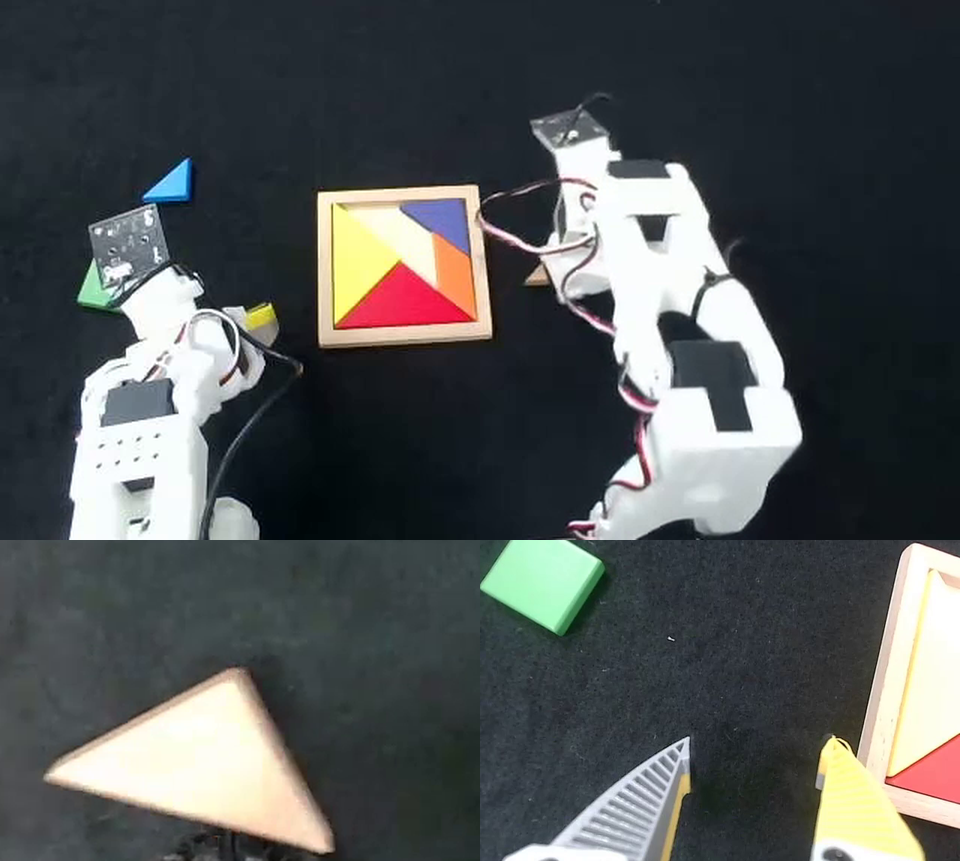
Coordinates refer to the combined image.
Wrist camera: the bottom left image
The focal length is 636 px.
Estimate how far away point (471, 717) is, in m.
0.104
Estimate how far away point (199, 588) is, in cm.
9.6
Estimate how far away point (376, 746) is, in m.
0.106
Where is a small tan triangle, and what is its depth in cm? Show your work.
Pixel: (195, 762)
Edges: (188, 818), (226, 669)
Size in pixels = √((226 - 188)² + (818 - 669)²) = 154 px
Physical size ≈ 2.7 cm
Distance from the camera = focal length · physical size / size in pixels = 636 · 2.7 / 154 = 11.2 cm
